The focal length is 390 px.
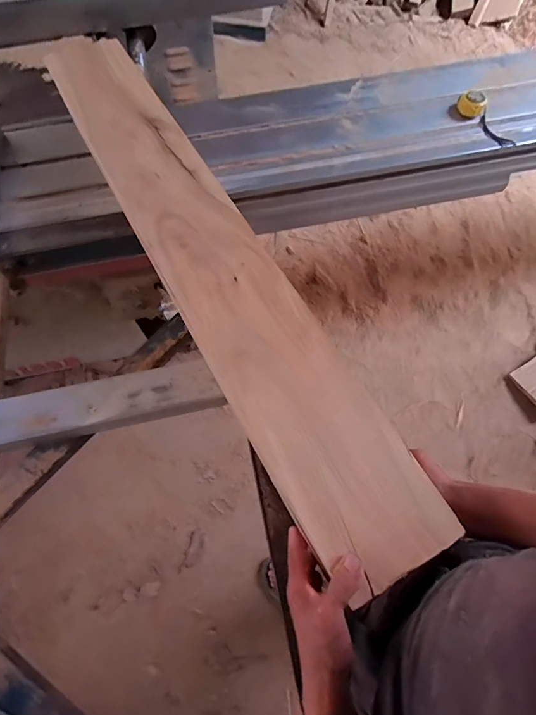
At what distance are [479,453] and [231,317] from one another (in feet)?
4.291

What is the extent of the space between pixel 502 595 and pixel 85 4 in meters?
1.521

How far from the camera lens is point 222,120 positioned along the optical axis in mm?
919

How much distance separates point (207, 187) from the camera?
2.016 ft

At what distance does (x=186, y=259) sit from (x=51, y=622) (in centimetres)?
138.1

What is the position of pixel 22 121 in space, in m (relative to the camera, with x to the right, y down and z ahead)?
(-0.587, -0.563, 0.921)

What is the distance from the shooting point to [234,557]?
4.300 feet

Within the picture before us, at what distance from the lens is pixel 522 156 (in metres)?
0.887

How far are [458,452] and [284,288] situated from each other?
120.1 cm

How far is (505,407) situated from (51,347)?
1739 millimetres

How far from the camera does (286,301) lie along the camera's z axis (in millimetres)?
531

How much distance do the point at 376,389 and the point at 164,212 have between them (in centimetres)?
116.0

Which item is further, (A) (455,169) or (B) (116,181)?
(A) (455,169)

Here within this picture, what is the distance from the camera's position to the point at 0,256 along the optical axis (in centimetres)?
76.4

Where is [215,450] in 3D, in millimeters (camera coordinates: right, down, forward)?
(-205, 360, 1491)

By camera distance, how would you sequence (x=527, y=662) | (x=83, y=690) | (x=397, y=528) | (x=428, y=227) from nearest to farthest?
(x=527, y=662)
(x=397, y=528)
(x=83, y=690)
(x=428, y=227)

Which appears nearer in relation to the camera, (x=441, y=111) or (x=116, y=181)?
(x=116, y=181)

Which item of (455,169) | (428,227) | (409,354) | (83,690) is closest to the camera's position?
(455,169)

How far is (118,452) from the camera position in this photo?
1386mm

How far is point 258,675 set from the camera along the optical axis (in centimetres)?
116.7

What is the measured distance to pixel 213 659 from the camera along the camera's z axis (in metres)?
1.205

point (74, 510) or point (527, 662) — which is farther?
point (74, 510)

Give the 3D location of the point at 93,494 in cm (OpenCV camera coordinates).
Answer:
(-62.1, 48.9, 136.4)
